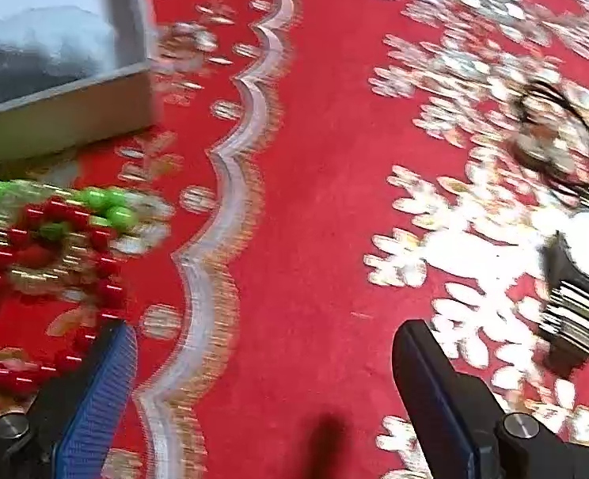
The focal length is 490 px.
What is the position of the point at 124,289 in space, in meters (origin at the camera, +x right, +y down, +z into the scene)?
(-0.058, 0.018, 0.159)

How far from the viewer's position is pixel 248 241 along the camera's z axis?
0.177 meters

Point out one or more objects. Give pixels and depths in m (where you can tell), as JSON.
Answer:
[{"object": "red bracelet", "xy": [39, 300]}, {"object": "watch", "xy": [582, 276], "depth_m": 0.165}]

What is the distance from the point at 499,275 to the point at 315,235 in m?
0.073

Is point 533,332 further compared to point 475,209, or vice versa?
point 475,209

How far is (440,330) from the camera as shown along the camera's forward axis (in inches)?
6.41

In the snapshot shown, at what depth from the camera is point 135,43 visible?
0.784 feet

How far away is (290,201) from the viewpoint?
0.621 ft

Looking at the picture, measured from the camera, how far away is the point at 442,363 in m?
0.099

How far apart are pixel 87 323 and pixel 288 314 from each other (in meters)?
0.068

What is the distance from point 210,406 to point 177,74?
162 mm

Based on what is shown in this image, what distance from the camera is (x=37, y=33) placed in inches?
6.63

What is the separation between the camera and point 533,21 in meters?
0.296

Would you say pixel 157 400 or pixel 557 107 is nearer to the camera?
pixel 157 400

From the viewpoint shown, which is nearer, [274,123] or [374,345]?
[374,345]

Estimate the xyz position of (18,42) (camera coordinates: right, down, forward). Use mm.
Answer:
(-112, -79, 164)

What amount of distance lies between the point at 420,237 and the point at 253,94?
0.338ft

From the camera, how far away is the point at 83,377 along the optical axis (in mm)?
91
